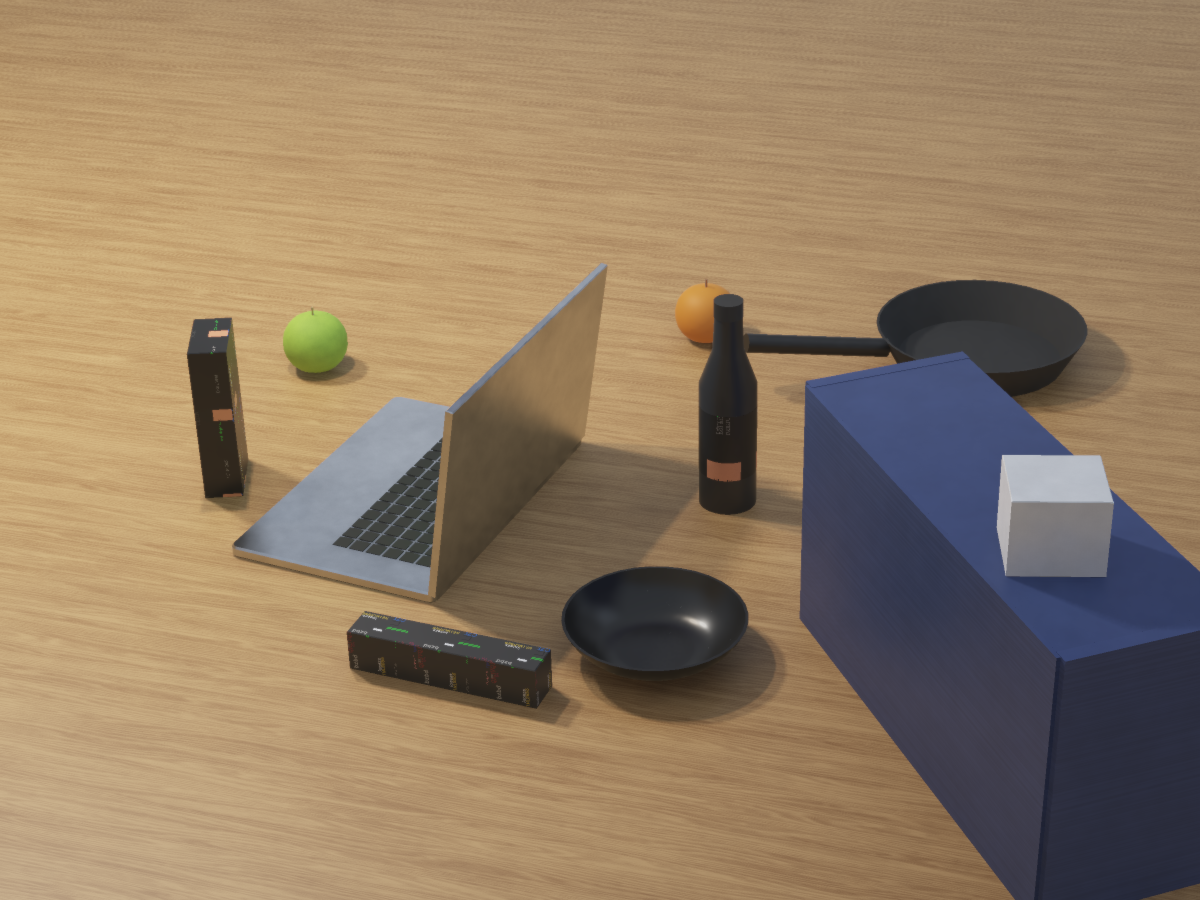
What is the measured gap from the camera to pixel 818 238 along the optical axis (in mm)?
2916

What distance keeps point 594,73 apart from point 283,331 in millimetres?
944

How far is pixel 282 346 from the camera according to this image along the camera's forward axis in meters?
2.683

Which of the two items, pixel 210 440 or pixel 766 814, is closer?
pixel 766 814

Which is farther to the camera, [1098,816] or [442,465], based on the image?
[442,465]

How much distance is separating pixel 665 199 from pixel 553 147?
249 millimetres

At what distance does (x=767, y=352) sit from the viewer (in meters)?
2.522

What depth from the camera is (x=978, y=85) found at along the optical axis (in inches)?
133.19

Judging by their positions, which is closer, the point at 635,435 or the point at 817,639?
the point at 817,639

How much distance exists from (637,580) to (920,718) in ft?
1.174

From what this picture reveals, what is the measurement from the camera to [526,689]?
2031mm

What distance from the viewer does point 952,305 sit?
8.824 feet

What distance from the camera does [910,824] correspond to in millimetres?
1885

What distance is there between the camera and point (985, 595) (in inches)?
68.84

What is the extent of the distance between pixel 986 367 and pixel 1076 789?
944 millimetres

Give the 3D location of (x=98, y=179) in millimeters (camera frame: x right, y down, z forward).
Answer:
(-701, -378, 3145)

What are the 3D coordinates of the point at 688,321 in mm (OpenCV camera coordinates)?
(103, -150, 2630)
